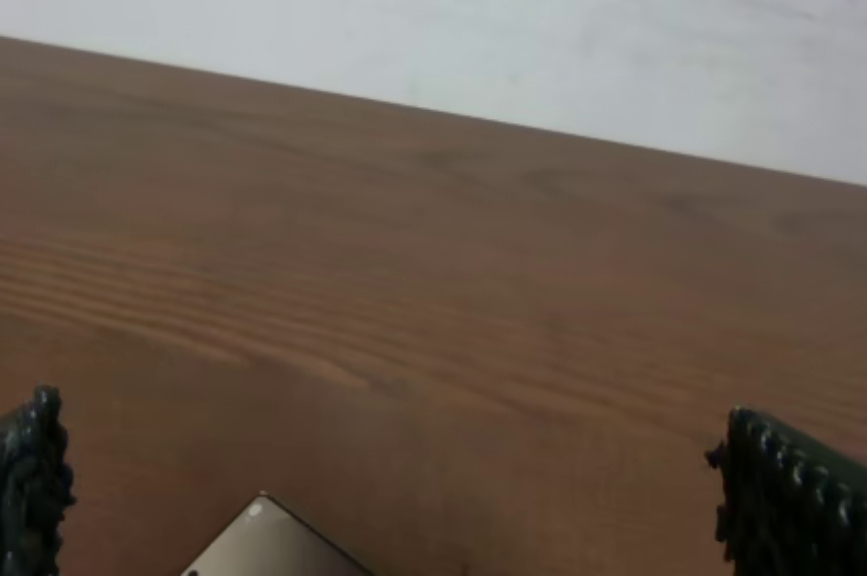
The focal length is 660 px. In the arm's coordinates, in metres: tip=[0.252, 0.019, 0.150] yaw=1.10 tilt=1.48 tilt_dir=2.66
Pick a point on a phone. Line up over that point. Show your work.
Phone: pixel (269, 544)
Where the gripper would land: below the picture
Error right in the picture ≈ -0.031 m
Error up in the picture ≈ 0.082 m
Picture right, in the arm's axes = (cos(yaw), sin(yaw)) = (cos(1.10), sin(1.10)) = (0.454, 0.891)
Picture up, in the arm's axes = (-sin(yaw), cos(yaw)) = (-0.891, 0.454)
Move = error right · picture right + error up · picture up = -0.031 · (0.454, 0.891) + 0.082 · (-0.891, 0.454) = (-0.087, 0.010) m
New position = tip + move = (0.252, 0.019) + (-0.087, 0.010) = (0.165, 0.029) m
Length of the move = √((-0.087)² + 0.010²) = 0.088 m
Lined up before moving (within 0.02 m)? 0.088 ≥ 0.02, so no
